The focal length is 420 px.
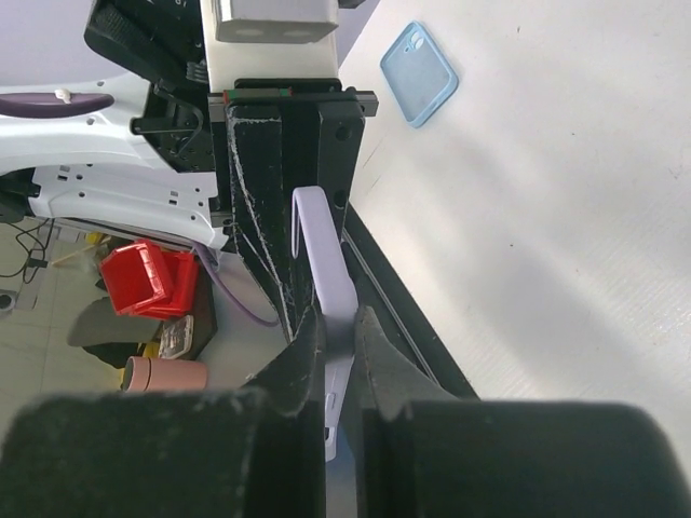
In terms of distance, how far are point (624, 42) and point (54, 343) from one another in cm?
301.3

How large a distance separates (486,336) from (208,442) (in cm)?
37.0

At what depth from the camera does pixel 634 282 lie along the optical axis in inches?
11.68

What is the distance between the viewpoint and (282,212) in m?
0.200

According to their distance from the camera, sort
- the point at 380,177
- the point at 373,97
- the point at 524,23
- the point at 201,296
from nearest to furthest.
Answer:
the point at 373,97 < the point at 524,23 < the point at 380,177 < the point at 201,296

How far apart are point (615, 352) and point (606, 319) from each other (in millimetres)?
24

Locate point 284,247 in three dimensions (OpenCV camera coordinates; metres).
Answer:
(-0.030, -0.008, 0.205)

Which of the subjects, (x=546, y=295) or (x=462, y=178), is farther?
(x=462, y=178)

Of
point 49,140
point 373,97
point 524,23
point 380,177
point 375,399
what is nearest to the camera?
point 375,399

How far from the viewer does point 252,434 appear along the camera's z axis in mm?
42

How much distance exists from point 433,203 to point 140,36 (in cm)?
31.8

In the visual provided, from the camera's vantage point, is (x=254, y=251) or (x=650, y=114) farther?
(x=650, y=114)

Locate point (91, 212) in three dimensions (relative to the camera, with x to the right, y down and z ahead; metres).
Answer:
(-0.260, -0.054, 0.424)

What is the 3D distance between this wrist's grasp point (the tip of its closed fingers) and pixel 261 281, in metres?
0.103

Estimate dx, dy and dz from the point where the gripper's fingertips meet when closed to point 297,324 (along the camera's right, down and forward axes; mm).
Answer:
(-24, 13, 65)

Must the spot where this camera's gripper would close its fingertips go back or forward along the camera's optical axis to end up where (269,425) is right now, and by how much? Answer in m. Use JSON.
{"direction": "back", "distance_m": 0.107}

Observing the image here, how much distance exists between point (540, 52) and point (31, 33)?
0.636 m

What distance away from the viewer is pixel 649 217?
11.77 inches

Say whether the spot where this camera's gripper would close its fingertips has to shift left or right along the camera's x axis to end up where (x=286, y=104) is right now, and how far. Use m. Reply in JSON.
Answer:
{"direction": "left", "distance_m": 0.024}

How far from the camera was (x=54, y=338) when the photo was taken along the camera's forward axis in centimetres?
252.7

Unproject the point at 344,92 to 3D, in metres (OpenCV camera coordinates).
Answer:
(-0.001, -0.078, 0.190)

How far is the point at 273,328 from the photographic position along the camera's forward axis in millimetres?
642

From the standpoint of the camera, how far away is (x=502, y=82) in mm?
425

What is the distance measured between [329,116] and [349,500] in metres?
0.411

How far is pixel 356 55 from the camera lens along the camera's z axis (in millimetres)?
648

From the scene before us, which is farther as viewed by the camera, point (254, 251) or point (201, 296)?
point (201, 296)

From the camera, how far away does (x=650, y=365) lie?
279mm
